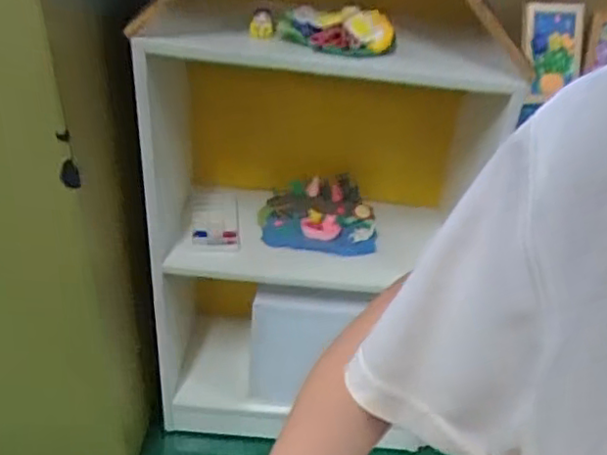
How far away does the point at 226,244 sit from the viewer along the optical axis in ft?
4.08

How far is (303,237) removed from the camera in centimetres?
130.0

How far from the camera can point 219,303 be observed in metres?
1.37

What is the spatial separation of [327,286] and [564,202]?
1.06 meters

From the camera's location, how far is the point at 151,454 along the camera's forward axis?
4.865ft

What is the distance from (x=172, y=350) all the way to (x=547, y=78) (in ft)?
3.10

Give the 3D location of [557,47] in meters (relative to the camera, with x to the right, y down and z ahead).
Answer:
(0.478, -0.334, 1.190)

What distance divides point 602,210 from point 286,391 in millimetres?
1264

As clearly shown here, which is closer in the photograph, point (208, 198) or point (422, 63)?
point (422, 63)

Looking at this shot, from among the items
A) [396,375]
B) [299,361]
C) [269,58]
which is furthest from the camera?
[299,361]

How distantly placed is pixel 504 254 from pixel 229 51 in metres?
0.82

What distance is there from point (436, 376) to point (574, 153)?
147 mm

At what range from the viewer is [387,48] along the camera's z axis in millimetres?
1031

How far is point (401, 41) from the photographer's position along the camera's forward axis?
1.04 meters

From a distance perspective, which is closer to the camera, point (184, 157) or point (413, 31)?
point (413, 31)

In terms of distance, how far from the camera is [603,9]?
1.23 m

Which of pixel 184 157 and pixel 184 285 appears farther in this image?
pixel 184 157

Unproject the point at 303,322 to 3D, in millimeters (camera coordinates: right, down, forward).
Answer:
(2, 201, 1288)

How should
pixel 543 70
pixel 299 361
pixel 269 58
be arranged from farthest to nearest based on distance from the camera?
1. pixel 299 361
2. pixel 543 70
3. pixel 269 58

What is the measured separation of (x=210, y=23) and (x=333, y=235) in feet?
1.58

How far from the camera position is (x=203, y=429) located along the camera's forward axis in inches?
57.63

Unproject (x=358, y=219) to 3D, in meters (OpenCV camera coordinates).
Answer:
(0.121, -0.014, 1.355)

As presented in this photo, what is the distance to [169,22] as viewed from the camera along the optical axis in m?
1.00
